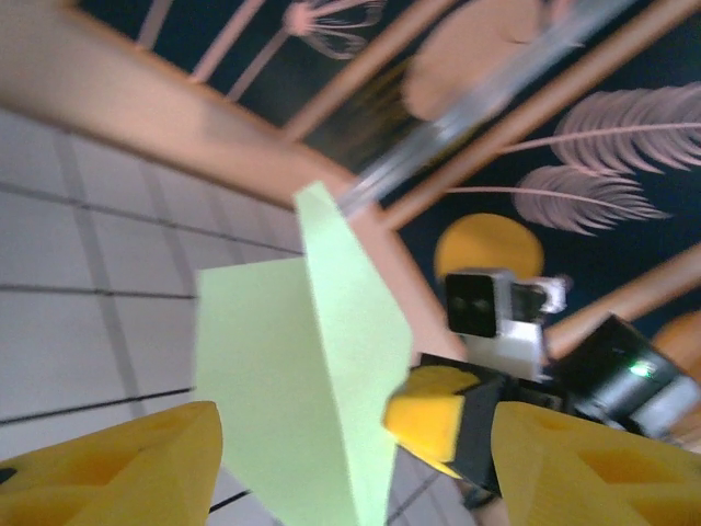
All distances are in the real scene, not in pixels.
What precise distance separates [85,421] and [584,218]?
2.401 ft

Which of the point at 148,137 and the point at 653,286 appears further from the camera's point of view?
the point at 653,286

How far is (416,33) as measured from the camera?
61.8 centimetres

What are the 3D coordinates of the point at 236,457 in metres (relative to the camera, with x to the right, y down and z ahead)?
(-0.061, 0.104, 0.233)

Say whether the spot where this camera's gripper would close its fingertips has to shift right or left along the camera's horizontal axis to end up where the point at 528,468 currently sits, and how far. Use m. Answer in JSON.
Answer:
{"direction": "right", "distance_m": 0.031}

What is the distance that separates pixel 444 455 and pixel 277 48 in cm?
49.8

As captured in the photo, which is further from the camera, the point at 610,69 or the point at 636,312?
the point at 610,69

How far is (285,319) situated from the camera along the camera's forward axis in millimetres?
232

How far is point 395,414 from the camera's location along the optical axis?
0.707 ft

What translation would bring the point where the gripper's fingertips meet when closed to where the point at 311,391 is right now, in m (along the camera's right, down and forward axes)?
(-0.020, 0.030, 0.128)

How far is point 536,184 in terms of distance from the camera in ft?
2.484

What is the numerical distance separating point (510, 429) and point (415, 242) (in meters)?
0.775

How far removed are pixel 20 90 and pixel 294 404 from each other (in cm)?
43.1

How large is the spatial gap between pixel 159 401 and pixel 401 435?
0.238 meters

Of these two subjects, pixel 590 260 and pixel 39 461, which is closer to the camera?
pixel 39 461

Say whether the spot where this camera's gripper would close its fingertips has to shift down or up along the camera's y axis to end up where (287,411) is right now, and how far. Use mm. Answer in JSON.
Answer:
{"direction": "down", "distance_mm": 42}

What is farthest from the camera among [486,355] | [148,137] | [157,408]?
[148,137]

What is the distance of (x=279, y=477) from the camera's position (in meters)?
0.225

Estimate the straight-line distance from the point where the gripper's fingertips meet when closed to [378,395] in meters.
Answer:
0.126

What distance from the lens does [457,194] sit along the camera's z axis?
2.702 ft

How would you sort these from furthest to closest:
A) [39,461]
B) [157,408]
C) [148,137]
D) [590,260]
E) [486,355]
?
[590,260] > [148,137] > [157,408] > [486,355] > [39,461]

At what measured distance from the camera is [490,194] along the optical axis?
2.607ft

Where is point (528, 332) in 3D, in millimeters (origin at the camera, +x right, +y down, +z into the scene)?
(111, 41, 266)

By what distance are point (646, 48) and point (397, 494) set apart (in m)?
0.781

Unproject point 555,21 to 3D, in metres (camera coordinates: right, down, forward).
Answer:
(0.353, -0.416, 0.730)

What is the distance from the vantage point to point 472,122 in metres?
0.812

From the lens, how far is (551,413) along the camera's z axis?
0.276ft
